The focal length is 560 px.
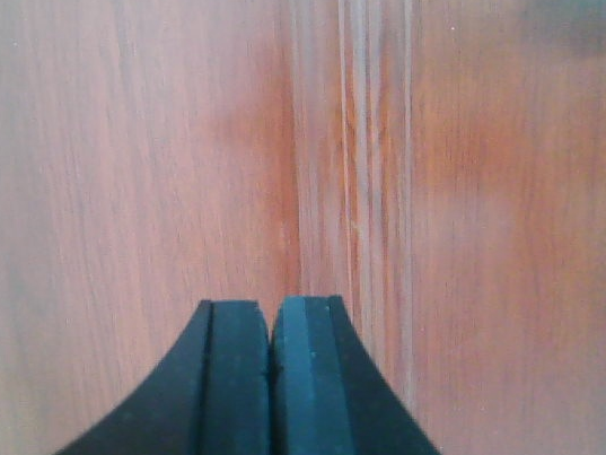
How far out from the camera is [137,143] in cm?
24.6

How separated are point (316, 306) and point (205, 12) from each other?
172 millimetres

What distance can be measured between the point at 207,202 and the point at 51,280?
8.5 centimetres

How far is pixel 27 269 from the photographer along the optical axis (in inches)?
10.43

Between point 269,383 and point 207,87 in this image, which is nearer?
point 269,383

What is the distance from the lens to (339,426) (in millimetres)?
75

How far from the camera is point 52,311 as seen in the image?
26.8 cm

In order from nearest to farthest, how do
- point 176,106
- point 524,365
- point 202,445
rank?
1. point 202,445
2. point 176,106
3. point 524,365

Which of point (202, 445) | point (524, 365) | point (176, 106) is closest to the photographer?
point (202, 445)

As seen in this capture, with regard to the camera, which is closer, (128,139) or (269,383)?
(269,383)

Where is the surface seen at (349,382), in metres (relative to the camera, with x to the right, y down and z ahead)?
(0.007, 0.023, 0.085)

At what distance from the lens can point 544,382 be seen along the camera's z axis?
0.295 metres

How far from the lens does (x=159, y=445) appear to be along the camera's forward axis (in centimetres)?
6.7

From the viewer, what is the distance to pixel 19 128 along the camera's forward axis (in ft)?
0.785

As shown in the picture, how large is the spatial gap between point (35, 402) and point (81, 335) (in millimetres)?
38

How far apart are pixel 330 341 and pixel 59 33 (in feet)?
0.653

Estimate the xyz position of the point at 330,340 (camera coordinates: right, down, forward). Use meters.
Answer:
(0.004, 0.018, 0.093)

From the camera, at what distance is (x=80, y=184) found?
0.825 feet

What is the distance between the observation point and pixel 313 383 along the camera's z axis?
8.2 cm

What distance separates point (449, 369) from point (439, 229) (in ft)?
0.242

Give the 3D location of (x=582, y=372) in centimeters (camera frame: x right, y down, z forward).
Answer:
(13.6, 7.0, 28.8)

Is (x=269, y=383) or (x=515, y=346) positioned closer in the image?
(x=269, y=383)
